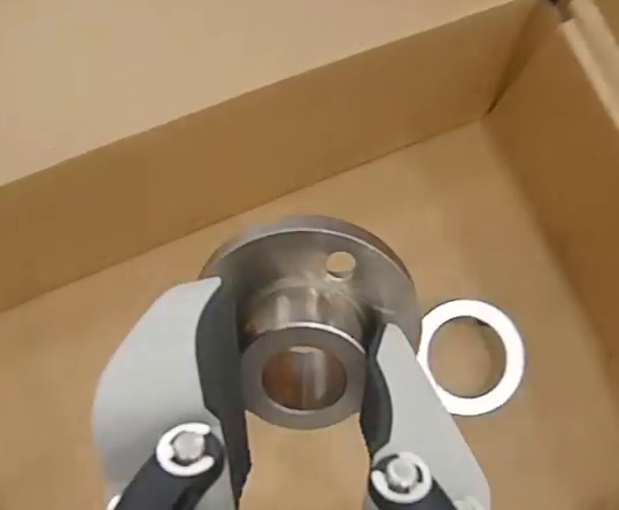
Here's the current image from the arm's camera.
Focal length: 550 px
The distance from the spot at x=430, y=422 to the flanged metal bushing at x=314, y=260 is 4.3 cm.
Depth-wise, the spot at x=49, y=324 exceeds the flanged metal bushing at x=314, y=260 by 11.4 cm.
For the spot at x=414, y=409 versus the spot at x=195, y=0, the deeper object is the spot at x=195, y=0.
